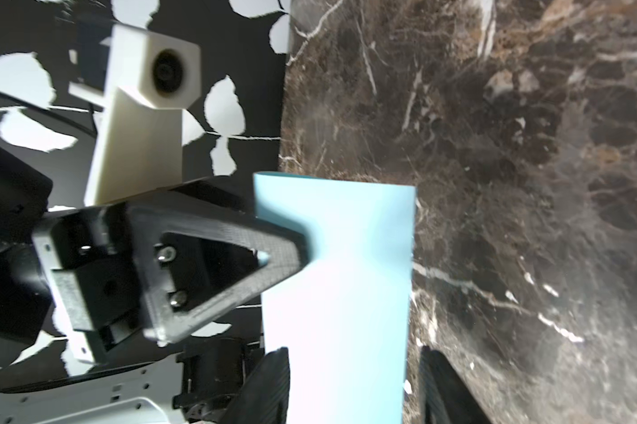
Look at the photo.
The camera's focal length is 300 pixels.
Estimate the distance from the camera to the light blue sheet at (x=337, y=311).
5.0 inches
